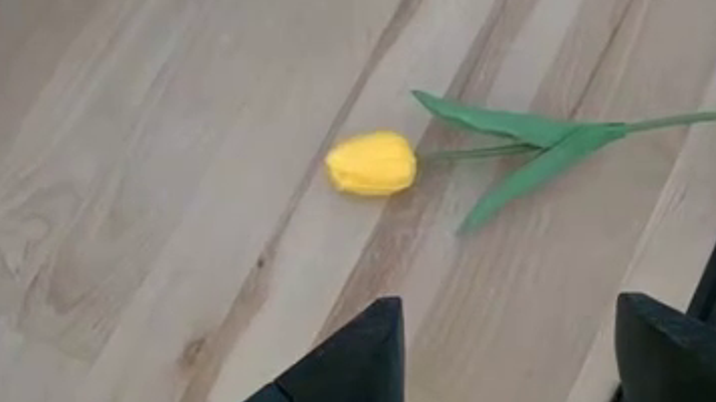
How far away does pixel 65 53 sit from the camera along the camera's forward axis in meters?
0.363

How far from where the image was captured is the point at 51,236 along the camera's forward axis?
0.354 metres

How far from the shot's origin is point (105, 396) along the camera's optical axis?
347 millimetres

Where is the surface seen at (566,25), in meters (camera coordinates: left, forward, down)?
(-0.125, 0.378, -0.106)

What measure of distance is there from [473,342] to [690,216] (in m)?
0.153

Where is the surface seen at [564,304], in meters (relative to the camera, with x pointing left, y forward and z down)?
(-0.118, 0.361, 0.059)

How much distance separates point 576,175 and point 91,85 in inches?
10.62

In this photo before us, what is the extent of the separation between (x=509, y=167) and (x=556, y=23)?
93mm

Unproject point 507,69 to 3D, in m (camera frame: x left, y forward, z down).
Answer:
(-0.088, 0.373, -0.077)

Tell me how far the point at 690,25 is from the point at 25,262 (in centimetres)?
40.0

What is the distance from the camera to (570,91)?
14.71 inches

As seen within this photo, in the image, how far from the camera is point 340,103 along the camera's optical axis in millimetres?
367

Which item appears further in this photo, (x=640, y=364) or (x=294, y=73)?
(x=294, y=73)

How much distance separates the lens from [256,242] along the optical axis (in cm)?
35.7

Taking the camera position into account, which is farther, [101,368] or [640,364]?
[101,368]

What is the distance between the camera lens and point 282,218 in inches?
14.13

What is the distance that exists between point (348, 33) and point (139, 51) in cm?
11.2

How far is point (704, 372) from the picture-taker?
71 mm

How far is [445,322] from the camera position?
0.357m

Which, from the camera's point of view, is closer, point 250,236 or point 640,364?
point 640,364

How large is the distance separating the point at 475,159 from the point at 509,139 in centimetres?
2.4
